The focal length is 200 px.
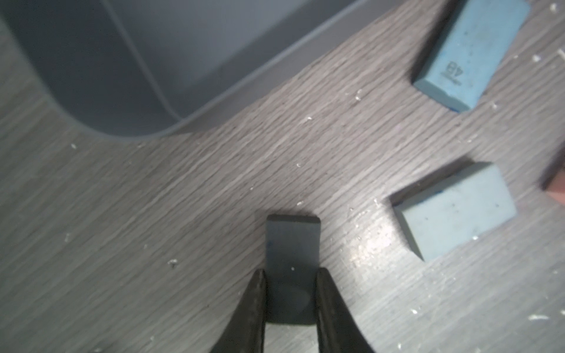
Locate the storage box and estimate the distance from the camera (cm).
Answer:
(128, 61), 8.4 cm

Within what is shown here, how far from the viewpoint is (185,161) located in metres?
0.093

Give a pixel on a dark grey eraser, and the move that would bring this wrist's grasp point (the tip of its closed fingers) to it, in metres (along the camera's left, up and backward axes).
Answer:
(291, 239), offset (-0.002, 0.023, 0.011)

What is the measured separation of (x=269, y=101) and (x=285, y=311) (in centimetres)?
8.8

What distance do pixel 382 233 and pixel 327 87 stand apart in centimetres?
7.0

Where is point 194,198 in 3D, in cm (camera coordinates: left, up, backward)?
(4.5, -1.3, -9.4)

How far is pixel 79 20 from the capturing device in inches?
2.92

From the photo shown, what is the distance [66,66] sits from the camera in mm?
60

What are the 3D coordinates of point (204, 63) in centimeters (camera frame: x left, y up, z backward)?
(3.7, 4.5, -8.9)

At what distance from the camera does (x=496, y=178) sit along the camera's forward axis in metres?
0.084

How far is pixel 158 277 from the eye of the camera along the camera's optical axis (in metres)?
0.097

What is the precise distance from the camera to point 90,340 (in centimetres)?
9.9

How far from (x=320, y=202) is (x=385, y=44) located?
74mm

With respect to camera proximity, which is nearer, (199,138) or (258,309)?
(258,309)

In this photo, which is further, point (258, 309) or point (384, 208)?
point (384, 208)

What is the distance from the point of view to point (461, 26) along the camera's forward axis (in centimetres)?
8.0

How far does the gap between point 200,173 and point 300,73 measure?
2.52 inches

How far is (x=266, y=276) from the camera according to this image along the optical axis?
0.086 m
